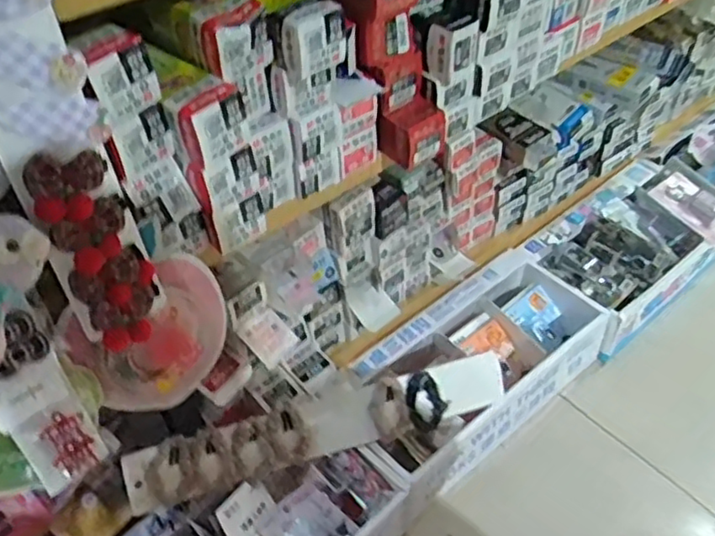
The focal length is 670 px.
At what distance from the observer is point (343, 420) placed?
77.4cm

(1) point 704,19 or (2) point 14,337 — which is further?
(1) point 704,19

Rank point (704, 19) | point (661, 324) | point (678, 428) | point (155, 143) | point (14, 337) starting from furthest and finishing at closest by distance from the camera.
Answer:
point (704, 19) → point (661, 324) → point (678, 428) → point (155, 143) → point (14, 337)

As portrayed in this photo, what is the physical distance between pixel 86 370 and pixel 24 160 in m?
0.181

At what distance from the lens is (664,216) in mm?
1034

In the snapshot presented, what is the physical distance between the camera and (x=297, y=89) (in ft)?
1.785

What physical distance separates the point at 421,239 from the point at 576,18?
31.4 cm

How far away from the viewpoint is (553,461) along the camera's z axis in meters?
0.941

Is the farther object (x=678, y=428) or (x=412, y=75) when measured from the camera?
(x=678, y=428)

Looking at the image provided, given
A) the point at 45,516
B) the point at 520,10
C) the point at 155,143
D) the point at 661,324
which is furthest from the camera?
the point at 661,324

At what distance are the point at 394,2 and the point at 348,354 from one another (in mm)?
465

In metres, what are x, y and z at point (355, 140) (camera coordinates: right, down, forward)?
(-0.002, -0.119, 0.628)

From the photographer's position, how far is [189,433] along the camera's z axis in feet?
2.380

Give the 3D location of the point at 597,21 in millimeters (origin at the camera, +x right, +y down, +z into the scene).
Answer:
(281, -289, 786)

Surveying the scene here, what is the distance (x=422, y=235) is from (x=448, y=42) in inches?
12.50

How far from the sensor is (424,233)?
2.852 feet

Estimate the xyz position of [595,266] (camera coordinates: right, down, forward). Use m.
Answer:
(0.341, -0.002, 0.960)

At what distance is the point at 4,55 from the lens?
1.214 feet

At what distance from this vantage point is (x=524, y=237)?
40.43 inches

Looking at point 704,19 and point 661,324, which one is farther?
point 704,19

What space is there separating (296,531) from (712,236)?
2.502 ft

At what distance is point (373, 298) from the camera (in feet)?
2.677

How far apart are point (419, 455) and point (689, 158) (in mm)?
722
